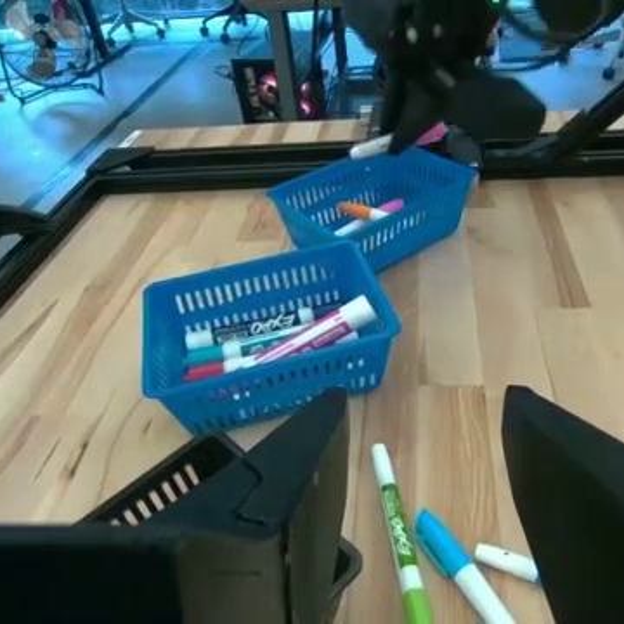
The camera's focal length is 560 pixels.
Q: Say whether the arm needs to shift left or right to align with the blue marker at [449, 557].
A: Right
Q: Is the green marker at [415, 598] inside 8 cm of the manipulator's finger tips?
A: No
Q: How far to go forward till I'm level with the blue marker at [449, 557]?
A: 4.8 in
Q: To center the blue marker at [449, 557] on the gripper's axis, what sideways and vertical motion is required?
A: Right: 1.0 in; down: 5.8 in
